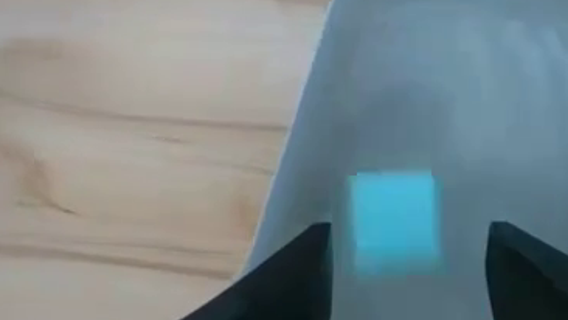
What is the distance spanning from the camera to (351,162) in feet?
0.741

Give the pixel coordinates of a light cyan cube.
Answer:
[396,222]

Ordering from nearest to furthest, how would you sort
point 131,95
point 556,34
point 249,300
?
point 249,300 < point 556,34 < point 131,95

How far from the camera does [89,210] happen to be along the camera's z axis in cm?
26.1

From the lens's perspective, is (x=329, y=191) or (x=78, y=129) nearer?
(x=329, y=191)

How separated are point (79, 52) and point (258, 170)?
0.105m

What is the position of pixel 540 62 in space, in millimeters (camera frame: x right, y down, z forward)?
(110, -42, 202)

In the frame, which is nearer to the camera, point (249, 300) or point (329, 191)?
point (249, 300)

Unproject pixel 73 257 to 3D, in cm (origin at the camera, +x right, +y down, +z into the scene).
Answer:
(-10.1, 4.8, 26.4)

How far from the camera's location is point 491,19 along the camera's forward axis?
0.682 ft

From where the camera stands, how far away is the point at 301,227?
0.754 feet

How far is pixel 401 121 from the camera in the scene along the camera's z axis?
0.220 metres

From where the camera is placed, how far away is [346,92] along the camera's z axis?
0.226 m

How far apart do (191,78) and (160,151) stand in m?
0.038

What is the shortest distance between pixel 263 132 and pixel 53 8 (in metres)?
0.120

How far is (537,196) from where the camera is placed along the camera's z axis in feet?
0.669

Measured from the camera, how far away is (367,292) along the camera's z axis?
0.741ft

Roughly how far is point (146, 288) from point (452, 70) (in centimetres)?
17.6
